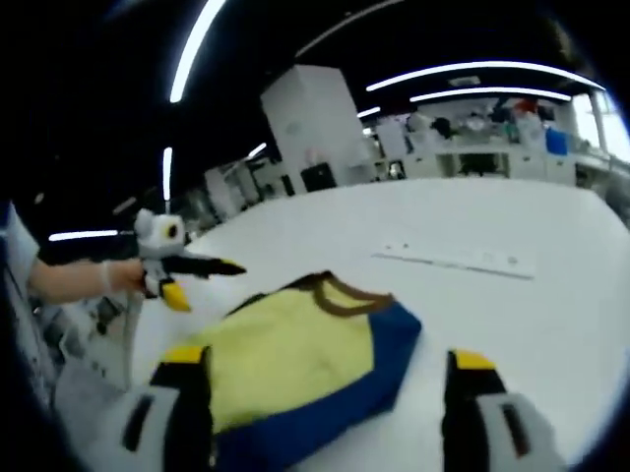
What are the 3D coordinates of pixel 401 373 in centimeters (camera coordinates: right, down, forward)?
(7.0, 11.0, 15.7)

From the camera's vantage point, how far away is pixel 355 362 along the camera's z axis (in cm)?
19.4

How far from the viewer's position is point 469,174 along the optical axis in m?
2.340

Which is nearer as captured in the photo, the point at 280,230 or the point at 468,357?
the point at 468,357

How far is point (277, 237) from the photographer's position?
2.292 ft

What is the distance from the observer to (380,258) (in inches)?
14.63

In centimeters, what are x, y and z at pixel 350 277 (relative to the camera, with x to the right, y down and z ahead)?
(4.6, 4.3, 35.0)

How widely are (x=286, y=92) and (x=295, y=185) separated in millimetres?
1558

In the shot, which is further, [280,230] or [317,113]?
[317,113]

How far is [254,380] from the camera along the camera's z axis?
0.203m

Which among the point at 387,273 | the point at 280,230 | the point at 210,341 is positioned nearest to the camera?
the point at 210,341

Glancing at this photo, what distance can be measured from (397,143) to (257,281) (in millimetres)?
2246

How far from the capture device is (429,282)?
269 mm

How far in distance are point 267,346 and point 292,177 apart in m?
3.272

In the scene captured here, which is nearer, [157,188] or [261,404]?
[261,404]

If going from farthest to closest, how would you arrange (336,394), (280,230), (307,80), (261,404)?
(307,80) → (280,230) → (261,404) → (336,394)

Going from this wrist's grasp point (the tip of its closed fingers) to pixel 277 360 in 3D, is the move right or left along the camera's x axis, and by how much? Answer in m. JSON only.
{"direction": "left", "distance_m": 0.069}

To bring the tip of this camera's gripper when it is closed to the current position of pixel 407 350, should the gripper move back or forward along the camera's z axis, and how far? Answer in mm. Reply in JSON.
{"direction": "forward", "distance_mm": 49}

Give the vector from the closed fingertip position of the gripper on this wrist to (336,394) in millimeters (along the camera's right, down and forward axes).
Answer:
(-1, 61, 12)

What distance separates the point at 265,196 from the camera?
5276 mm

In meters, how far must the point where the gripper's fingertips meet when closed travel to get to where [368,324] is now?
0.119

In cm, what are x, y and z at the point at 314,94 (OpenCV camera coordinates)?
(-13.3, -221.2, 226.7)

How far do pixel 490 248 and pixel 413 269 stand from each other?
152 millimetres

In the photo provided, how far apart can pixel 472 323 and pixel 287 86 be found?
3392 mm

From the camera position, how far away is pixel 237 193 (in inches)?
207.81

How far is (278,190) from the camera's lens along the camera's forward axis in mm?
5048

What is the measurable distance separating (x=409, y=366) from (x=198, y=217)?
5.884 metres
